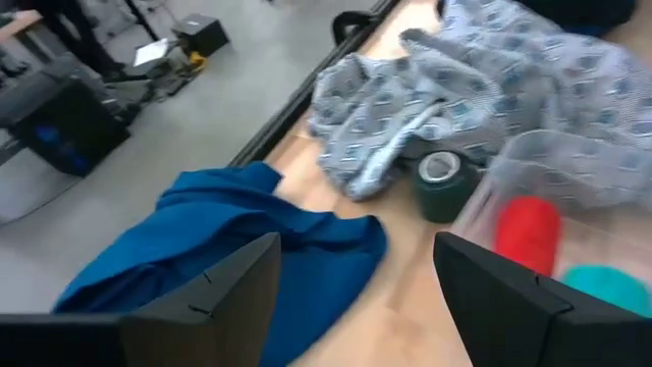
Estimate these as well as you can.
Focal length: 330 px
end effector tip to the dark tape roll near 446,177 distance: 185 mm
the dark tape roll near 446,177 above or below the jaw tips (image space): above
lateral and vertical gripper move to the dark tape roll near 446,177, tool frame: right: 86 mm / down: 30 mm
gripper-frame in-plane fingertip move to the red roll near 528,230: right: 129 mm / down: 52 mm
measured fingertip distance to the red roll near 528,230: 176 mm
